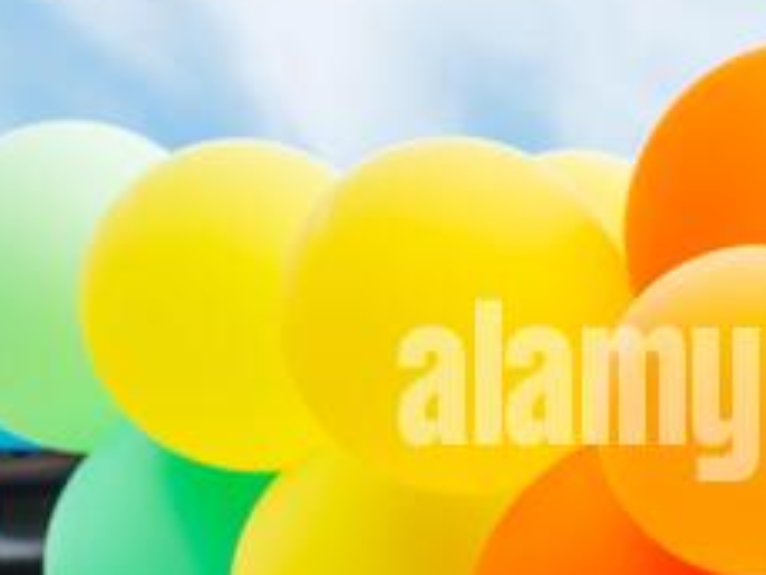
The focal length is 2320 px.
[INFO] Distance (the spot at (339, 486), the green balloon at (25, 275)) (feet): 1.2
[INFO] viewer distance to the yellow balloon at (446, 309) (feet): 5.5
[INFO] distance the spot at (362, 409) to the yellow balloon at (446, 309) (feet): 0.3
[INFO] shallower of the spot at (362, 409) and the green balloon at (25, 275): spot at (362, 409)
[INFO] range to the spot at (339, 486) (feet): 6.0
